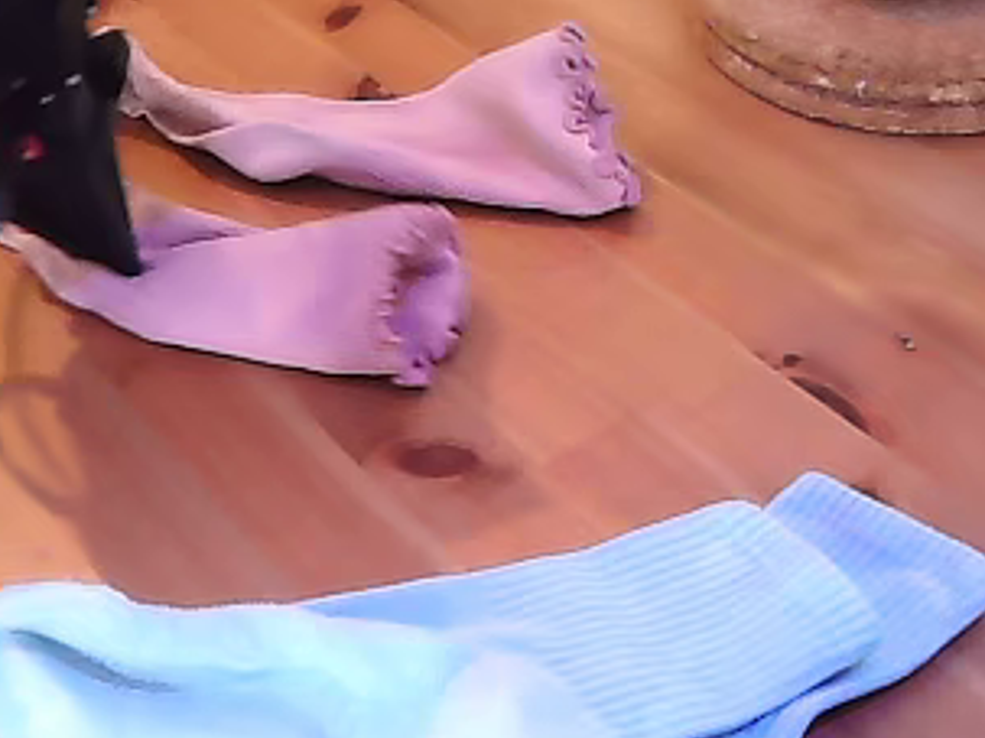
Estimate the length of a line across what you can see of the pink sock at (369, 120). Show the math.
True size ~ 19.0 cm
Opposite edges: (147, 120), (609, 120)
Size in pixels = 609 - 147 = 462 px
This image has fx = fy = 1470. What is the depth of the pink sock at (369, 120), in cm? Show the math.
Depth = focal length * true size / size in pixels = 1470 * 19.0 / 462 = 60.5 cm
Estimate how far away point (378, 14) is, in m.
0.678
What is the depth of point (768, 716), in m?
0.386
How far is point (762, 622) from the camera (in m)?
0.398
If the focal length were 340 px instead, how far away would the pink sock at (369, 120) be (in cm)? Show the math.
Depth = focal length * true size / size in pixels = 340 * 19.0 / 462 = 14.0 cm
